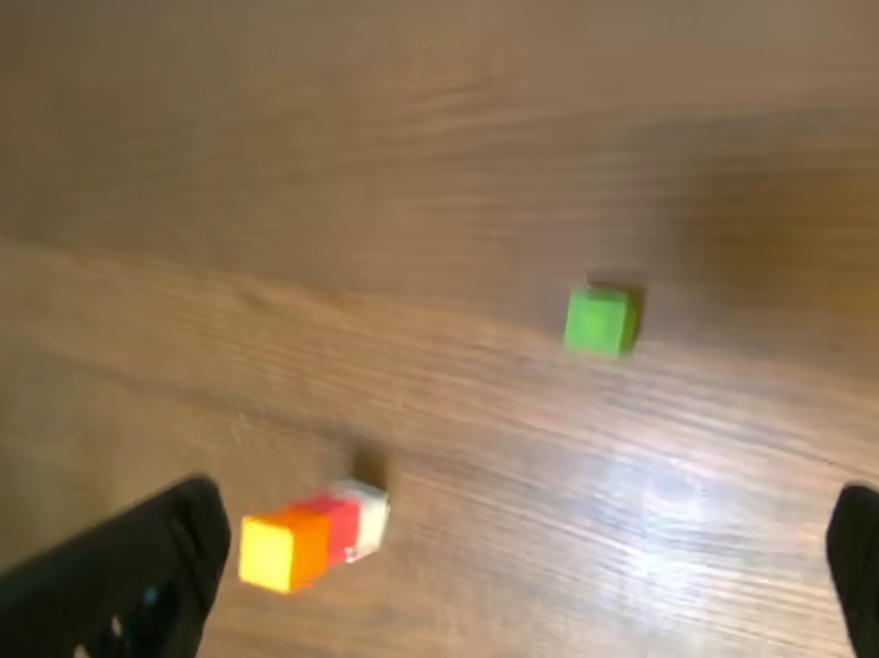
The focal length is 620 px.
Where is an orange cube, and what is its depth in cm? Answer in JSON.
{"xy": [285, 536], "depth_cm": 27.4}
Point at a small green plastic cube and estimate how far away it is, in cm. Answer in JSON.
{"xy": [604, 312], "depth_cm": 30.7}
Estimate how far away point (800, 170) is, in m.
0.304
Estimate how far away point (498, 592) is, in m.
0.321
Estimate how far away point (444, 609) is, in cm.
33.1
